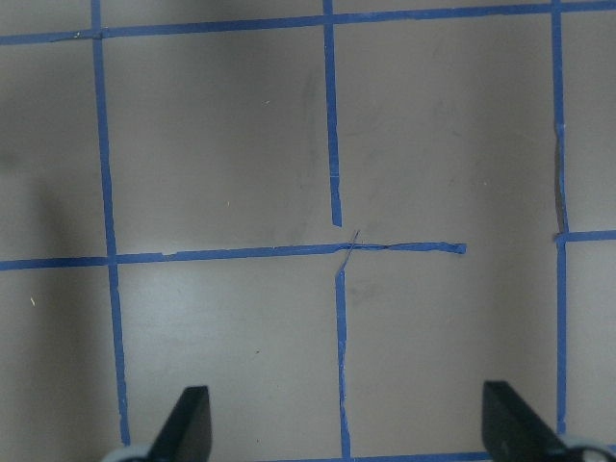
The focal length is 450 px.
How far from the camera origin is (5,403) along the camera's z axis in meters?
0.499

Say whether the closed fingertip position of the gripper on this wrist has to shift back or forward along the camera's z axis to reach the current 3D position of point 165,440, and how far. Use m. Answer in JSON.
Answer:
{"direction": "back", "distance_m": 0.048}

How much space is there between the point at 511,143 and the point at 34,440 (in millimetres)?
621

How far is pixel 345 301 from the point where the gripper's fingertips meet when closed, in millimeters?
328

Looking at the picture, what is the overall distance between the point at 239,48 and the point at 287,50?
0.165ft

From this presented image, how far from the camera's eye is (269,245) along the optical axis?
0.483 meters

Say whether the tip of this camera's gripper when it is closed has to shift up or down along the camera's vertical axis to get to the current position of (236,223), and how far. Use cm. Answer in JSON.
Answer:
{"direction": "up", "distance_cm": 6.5}

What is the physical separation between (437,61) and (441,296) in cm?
25.0

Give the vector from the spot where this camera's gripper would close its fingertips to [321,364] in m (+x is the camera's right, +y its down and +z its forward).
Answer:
(0.001, 0.089, 0.332)

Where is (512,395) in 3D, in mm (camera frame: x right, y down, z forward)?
(60, 48, 132)

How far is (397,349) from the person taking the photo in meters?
0.490

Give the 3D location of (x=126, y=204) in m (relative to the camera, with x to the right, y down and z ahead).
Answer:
(-0.196, -0.028, 0.480)

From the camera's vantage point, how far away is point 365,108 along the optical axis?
47.2cm

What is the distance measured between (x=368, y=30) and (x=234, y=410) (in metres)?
0.435

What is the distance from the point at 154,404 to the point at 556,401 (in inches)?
17.55

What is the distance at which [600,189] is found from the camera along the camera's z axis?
0.476 m

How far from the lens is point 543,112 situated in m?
0.470

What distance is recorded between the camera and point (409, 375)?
0.492 m

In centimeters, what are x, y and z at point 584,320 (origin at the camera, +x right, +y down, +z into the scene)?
(29.9, 9.7, 48.6)

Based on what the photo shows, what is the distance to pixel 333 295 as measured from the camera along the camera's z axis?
487mm

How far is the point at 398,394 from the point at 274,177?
0.897 ft

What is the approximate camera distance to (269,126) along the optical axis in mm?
474
